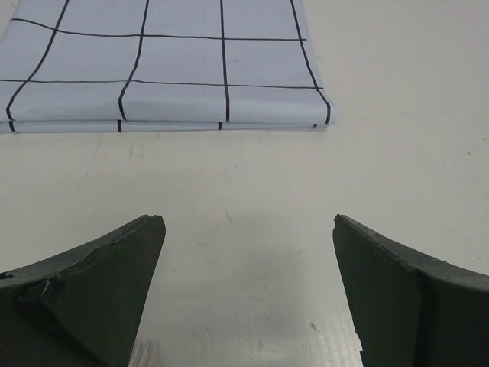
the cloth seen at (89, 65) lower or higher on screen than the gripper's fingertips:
higher
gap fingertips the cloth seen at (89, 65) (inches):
9.4
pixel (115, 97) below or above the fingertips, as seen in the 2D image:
above
